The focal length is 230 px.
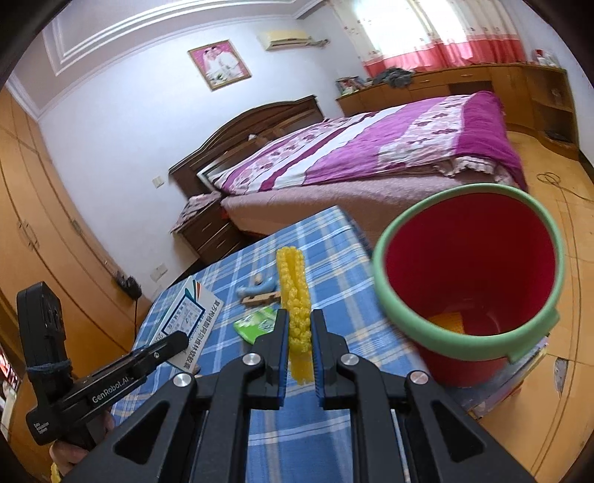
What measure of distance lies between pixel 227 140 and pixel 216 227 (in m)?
0.97

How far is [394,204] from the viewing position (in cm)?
66.2

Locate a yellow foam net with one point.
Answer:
(295, 293)

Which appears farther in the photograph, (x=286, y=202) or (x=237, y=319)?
(x=286, y=202)

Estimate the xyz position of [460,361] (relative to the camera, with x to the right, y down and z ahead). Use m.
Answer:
(0.162, 0.102, 0.167)

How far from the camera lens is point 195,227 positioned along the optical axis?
1709 millimetres

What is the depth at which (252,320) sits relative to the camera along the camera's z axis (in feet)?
0.93

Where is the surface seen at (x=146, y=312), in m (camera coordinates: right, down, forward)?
(-1.197, 0.426, 1.479)

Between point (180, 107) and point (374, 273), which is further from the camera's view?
point (180, 107)

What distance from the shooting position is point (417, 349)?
0.18 metres

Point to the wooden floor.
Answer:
(557, 390)

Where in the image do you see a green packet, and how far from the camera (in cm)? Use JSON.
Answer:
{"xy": [256, 321], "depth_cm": 28.4}

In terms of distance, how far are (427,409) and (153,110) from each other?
2.52m

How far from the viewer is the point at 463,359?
0.473ft

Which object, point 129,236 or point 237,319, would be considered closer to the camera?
point 237,319

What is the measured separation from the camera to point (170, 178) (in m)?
1.80

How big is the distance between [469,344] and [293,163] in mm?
1516

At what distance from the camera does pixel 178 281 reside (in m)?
2.00

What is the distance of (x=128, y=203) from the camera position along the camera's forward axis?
1592 millimetres

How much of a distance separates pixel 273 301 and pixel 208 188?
189.3 cm
